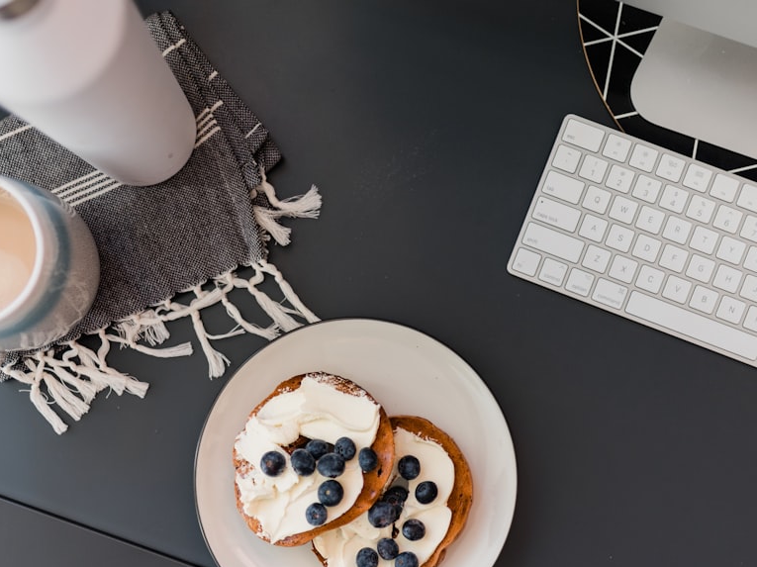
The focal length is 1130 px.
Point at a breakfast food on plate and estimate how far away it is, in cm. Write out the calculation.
Pixel: (310, 457)
Edges: (254, 532), (363, 390)
Size in pixels = √((363 - 254)² + (532 - 390)²) = 179 px
Actual size ≈ 11.0 cm
Distance from the camera = focal length × actual size / size in pixels = 1130 × 11.0 / 179 = 69.4 cm
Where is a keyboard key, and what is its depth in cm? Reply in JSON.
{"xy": [694, 326], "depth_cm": 73.9}
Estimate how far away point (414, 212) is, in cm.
76.2
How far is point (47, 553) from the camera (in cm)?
73.7
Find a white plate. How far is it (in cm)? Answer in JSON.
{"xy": [399, 391], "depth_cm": 74.0}
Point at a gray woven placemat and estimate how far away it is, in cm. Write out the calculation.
Pixel: (150, 235)
Edges: (20, 380), (254, 116)
Size in pixels = √((254 - 20)² + (380 - 116)²) = 353 px
Actual size ≈ 23.5 cm
Distance from the camera = focal length × actual size / size in pixels = 1130 × 23.5 / 353 = 75.2 cm
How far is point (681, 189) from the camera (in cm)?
74.1
